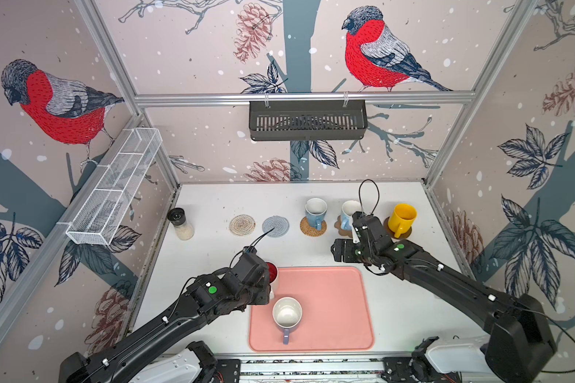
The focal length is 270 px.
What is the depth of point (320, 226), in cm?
97.3
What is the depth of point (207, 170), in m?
1.23
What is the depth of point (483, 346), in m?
0.50
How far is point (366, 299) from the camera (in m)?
0.88
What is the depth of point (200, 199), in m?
1.19
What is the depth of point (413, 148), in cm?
114.6
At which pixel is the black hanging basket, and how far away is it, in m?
(306, 121), 1.073 m
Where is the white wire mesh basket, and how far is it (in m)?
(142, 143), 0.939 m
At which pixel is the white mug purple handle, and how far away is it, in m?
(287, 313), 0.846 m
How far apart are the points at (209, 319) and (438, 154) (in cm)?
112.3
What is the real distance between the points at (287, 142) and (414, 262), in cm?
73.0
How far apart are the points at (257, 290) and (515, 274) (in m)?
0.76
